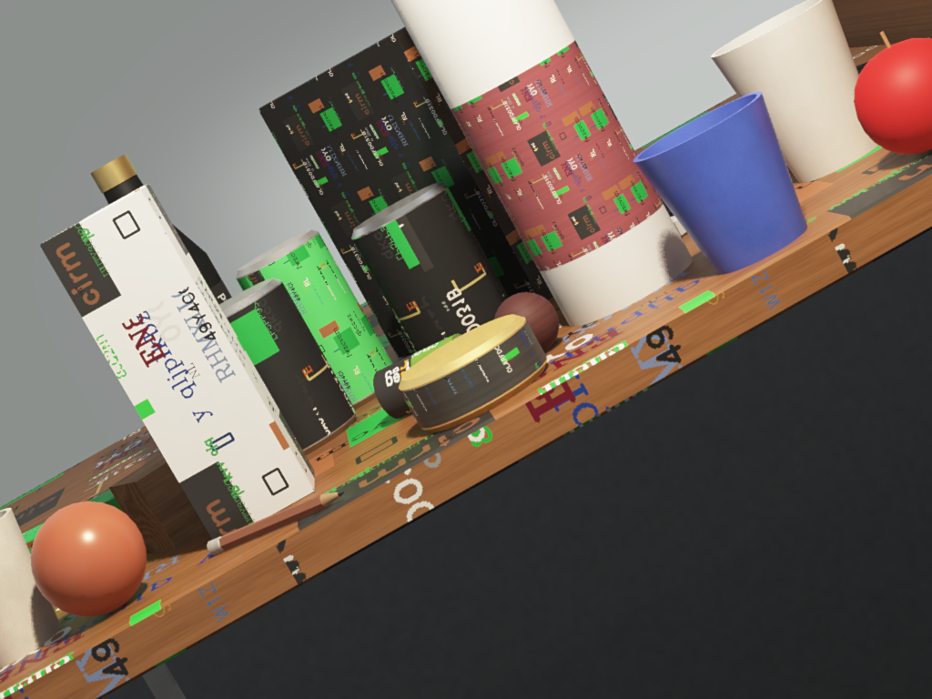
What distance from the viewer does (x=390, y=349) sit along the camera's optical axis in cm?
166.7

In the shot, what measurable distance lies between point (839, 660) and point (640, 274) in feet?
6.225

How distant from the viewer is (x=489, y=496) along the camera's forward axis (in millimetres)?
5219

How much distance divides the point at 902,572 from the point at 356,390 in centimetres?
197.8

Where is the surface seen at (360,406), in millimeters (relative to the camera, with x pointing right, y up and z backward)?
(-73, -39, -1480)

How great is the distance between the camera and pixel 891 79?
1230mm

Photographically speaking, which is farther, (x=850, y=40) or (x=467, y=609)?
(x=467, y=609)

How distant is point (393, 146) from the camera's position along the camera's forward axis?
4.929 ft

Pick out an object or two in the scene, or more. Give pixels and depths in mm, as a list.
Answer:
- pencil [271,522]: 1217 mm

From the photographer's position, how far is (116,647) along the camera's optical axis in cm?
119.2

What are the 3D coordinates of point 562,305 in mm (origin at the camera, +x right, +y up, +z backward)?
(60, 27, -1333)

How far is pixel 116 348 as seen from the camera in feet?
4.096

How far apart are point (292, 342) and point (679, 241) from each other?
266 millimetres

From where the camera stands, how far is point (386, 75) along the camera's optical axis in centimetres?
147.5

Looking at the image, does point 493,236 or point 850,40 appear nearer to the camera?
point 493,236

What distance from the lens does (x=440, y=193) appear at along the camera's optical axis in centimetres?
143.1

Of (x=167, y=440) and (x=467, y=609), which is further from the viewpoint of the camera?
(x=467, y=609)

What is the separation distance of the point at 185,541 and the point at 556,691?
2.339 meters
